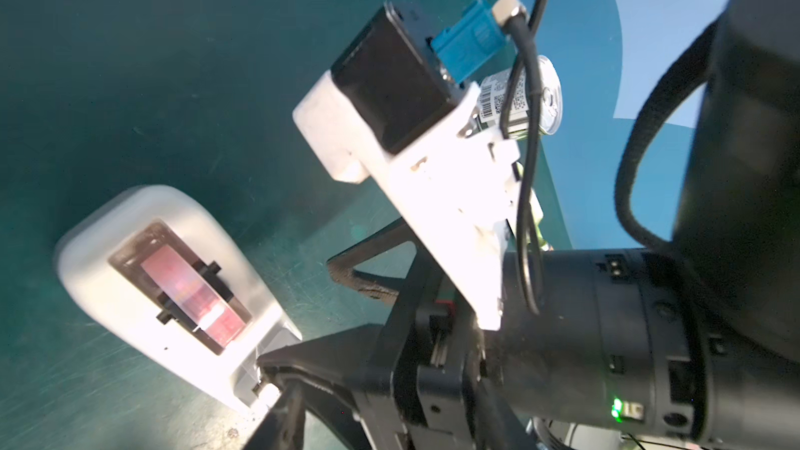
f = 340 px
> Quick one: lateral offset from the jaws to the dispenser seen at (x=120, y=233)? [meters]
Something like 0.103 m left.
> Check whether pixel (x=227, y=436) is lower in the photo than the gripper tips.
Yes.
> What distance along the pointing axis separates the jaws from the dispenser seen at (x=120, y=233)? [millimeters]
Estimated 44 mm.
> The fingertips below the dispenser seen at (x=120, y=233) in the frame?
Yes.
